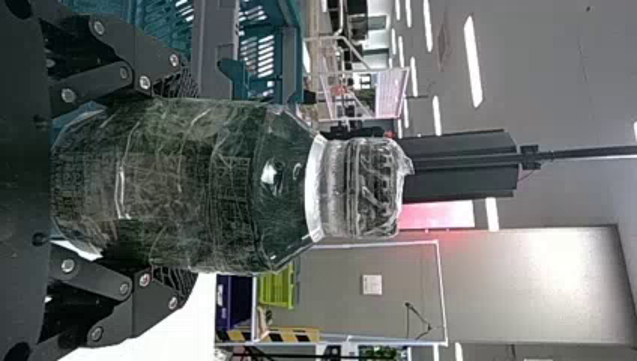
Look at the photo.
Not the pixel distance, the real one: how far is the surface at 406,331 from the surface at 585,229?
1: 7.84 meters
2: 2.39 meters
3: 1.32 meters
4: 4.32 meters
3

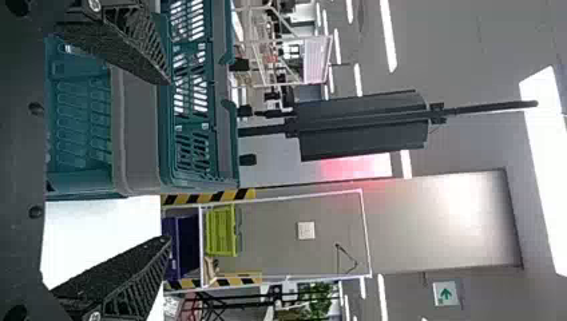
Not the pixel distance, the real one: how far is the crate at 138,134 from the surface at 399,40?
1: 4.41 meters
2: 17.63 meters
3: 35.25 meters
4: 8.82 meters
1

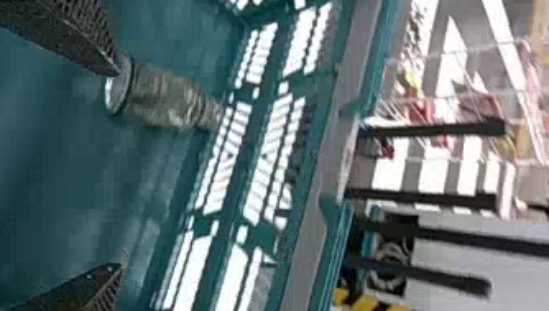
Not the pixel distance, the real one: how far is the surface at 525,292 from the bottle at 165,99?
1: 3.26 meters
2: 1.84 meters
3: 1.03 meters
2

